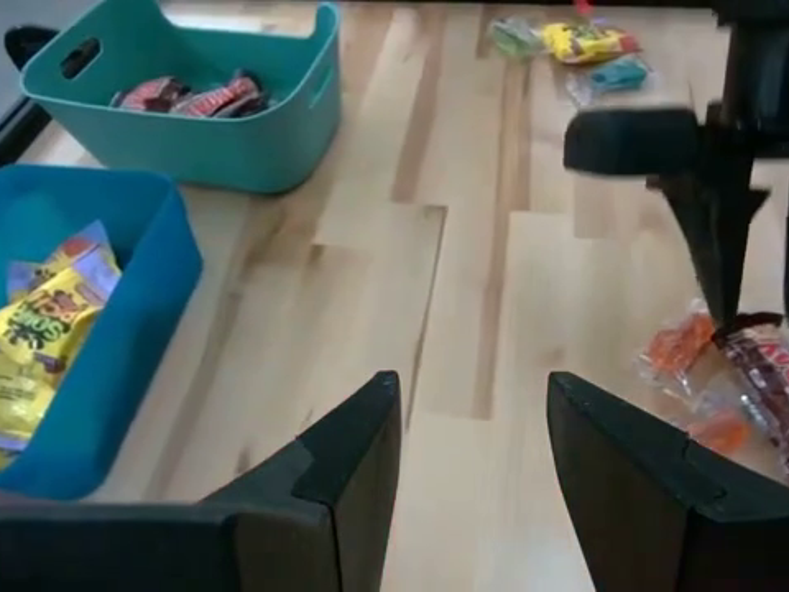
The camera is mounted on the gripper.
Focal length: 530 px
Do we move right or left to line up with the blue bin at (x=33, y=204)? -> left
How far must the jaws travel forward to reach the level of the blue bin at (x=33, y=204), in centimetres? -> 24.4
